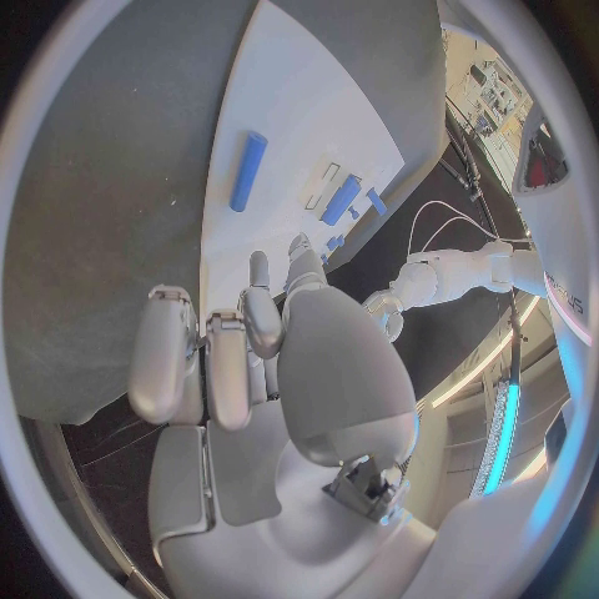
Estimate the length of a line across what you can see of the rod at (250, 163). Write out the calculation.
Real size ≈ 5.0 cm
Opposite edges: (238, 211), (258, 133)
Apparent size = √((258 − 238)² + (211 − 133)²) = 81 px
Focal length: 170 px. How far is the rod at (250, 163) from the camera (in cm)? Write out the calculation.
Depth = focal length × real size / apparent size = 170 × 5.0 / 81 = 10.5 cm
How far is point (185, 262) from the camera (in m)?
0.15
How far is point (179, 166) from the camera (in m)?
0.08
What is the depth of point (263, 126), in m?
0.09
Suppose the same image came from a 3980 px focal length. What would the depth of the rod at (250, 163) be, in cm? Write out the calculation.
Depth = focal length × real size / apparent size = 3980 × 5.0 / 81 = 245.7 cm
